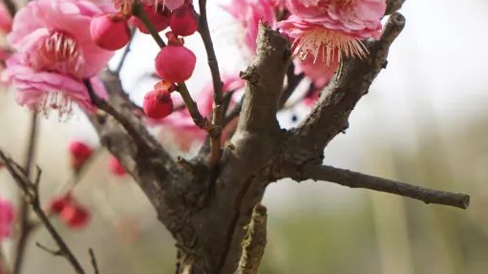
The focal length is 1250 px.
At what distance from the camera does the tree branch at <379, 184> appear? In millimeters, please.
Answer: approximately 261 millimeters
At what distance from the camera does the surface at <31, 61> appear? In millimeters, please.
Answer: approximately 271 millimeters
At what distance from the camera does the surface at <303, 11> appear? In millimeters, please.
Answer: approximately 257 millimeters
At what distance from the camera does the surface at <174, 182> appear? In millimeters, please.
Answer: approximately 275 millimeters
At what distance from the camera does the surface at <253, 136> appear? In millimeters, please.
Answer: approximately 265 millimeters
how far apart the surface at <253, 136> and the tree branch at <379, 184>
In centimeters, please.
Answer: approximately 2.8 centimeters
